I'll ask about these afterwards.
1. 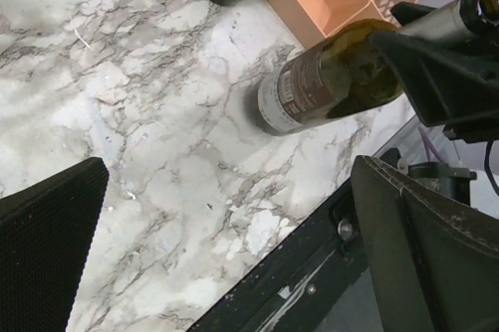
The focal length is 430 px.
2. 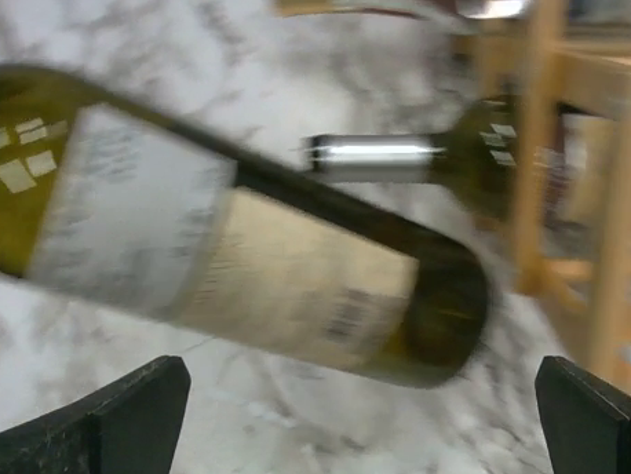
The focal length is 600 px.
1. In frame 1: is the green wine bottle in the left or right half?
right
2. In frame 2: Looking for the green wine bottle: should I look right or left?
left
